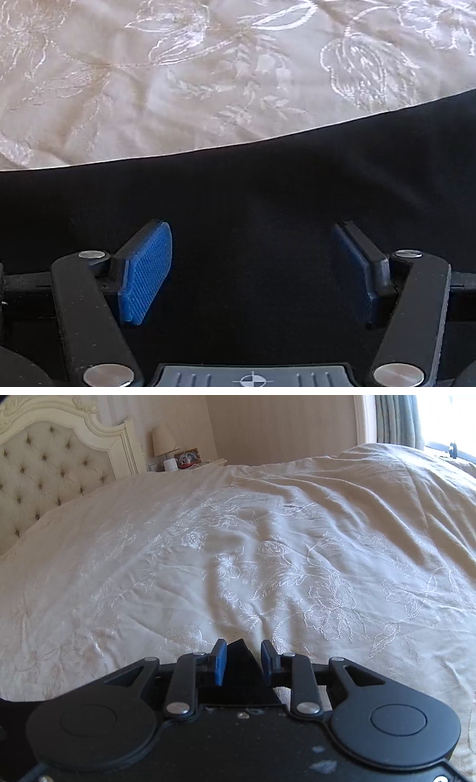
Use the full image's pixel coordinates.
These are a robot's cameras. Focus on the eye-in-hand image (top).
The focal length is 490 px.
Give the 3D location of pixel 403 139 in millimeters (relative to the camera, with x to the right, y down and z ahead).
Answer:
(74, -23, 211)

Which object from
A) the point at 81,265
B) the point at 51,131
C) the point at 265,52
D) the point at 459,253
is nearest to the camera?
the point at 81,265

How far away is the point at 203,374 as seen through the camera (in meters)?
0.07

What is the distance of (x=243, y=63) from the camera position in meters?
0.24

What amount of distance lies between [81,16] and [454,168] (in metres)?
0.21

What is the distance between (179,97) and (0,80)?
0.306ft

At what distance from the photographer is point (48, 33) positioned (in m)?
0.24

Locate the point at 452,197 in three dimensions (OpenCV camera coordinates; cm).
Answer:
(9.1, 0.4, 19.7)

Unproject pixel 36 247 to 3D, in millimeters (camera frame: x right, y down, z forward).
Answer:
(-72, 21, 167)

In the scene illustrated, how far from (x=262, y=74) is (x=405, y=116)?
72 mm

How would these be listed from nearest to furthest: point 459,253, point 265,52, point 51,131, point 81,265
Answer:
1. point 81,265
2. point 459,253
3. point 51,131
4. point 265,52

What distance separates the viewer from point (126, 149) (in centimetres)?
20.8

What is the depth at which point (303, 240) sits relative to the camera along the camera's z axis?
0.604 feet

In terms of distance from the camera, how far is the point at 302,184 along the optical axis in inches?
7.70

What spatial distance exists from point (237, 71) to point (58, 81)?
0.289 feet

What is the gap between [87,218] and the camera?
0.18 metres

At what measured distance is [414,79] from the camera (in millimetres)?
237

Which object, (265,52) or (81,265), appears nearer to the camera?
(81,265)

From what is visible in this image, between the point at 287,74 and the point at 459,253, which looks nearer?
the point at 459,253

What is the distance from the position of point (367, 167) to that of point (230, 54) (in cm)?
9.1

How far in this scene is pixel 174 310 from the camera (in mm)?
168

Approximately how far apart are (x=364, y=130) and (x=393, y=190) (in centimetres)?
3.2

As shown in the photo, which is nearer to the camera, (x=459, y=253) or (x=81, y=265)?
(x=81, y=265)
